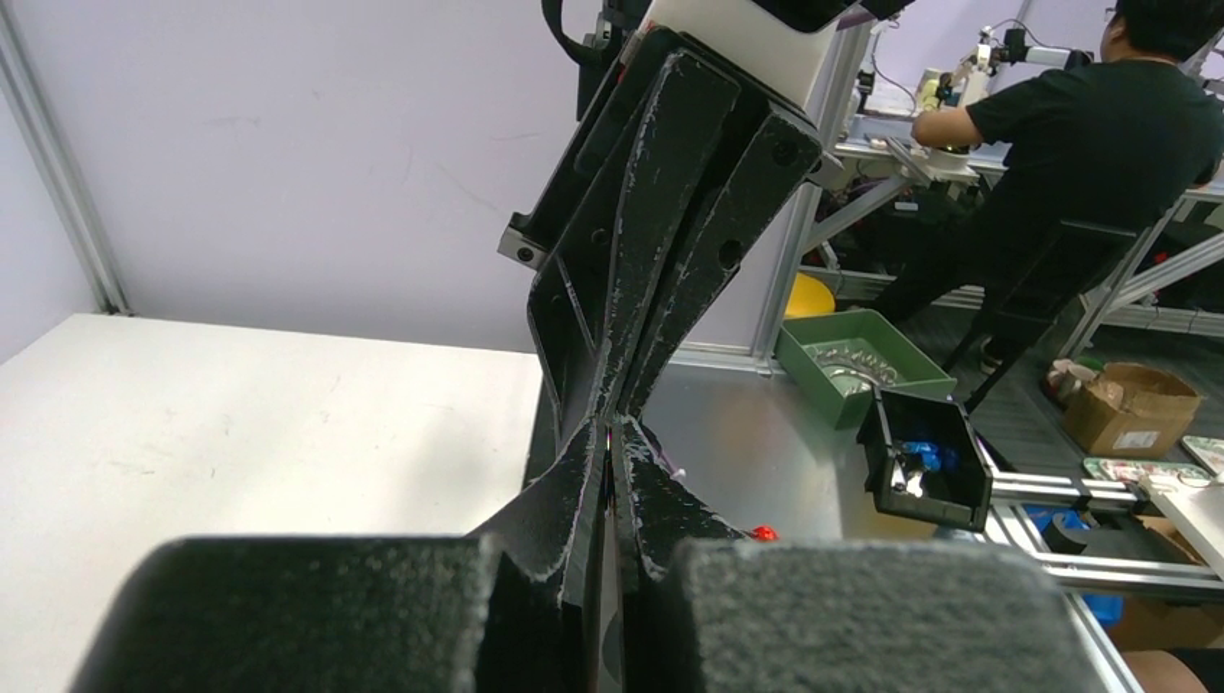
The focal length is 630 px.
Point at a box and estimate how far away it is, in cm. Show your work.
Pixel: (1132, 410)
Edge pixels: (1086, 385), (1176, 442)
Span in pixels = √((1176 − 1086)² + (442 − 385)²) = 107 px
True span ≈ 39.1 cm
Distance = focal length × true span / span in pixels = 630 × 39.1 / 107 = 230.2 cm
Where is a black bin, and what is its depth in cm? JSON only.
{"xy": [911, 422], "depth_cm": 85.2}
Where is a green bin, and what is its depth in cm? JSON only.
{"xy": [856, 328], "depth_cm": 105.1}
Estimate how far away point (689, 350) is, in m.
0.982
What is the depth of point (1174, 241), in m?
2.627
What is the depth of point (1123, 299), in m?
2.535
